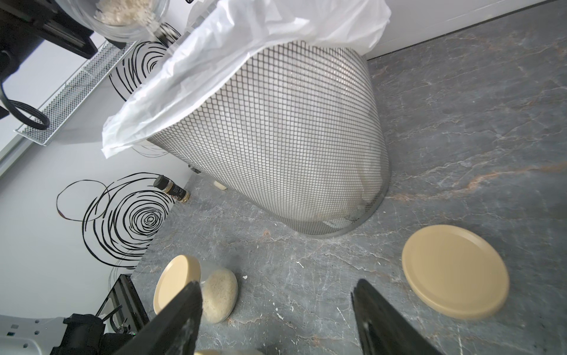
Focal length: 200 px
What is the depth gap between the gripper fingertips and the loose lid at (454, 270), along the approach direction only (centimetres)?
7.7
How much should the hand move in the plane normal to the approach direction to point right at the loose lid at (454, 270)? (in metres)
right 0.176, down 0.079
